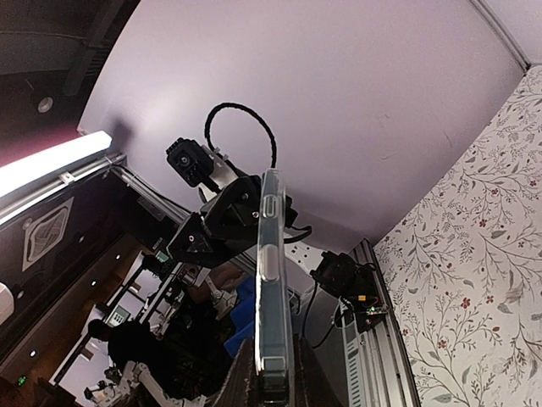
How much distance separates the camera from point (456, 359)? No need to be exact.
13 in
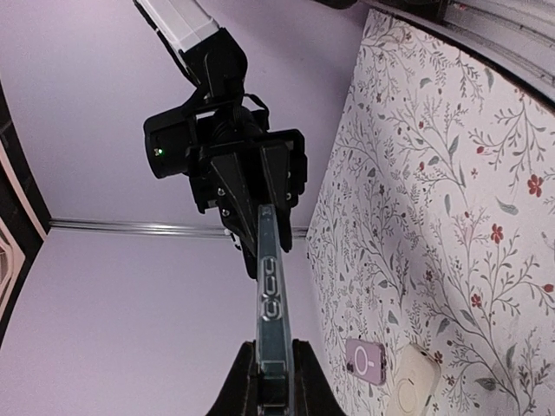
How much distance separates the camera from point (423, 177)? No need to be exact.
14 in
